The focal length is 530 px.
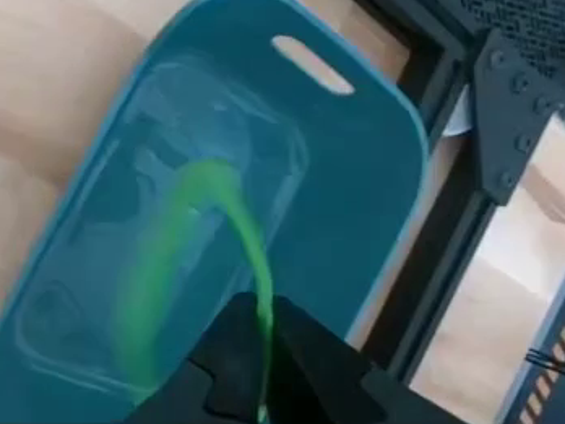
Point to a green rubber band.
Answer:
(211,179)

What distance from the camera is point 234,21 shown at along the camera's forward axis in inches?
6.36

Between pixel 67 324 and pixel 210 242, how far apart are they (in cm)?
6.3

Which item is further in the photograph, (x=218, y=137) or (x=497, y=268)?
(x=497, y=268)

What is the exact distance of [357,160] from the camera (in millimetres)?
202

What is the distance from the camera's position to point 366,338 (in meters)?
0.270

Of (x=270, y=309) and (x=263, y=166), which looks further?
(x=263, y=166)

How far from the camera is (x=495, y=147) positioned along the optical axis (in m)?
0.259

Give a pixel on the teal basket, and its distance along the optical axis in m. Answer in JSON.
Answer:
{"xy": [346, 140], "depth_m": 0.203}

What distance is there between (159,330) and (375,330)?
0.114 meters

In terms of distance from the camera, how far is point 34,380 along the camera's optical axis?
17.9cm

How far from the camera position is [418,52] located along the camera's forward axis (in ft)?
0.812

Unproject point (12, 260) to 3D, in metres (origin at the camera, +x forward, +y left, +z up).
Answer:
(0.176, 0.095, -0.017)

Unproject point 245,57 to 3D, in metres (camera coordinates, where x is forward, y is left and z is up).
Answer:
(0.186, 0.013, 0.054)

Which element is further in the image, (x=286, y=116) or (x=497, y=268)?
(x=497, y=268)

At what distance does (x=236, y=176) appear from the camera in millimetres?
212

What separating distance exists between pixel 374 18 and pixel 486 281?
16.2 cm

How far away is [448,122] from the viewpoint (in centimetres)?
24.4

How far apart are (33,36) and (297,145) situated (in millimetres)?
107
